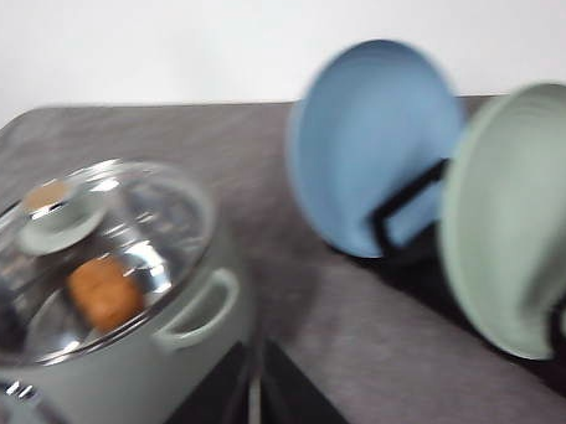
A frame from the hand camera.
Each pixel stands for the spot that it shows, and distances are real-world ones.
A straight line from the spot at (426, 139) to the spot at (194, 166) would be 34.5 cm long.
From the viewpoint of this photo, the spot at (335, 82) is 51.3 cm away.
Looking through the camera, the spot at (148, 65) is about 94.1 cm away.
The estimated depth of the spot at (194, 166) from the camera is 79.0 cm.
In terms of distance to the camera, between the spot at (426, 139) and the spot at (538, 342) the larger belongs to the spot at (426, 139).
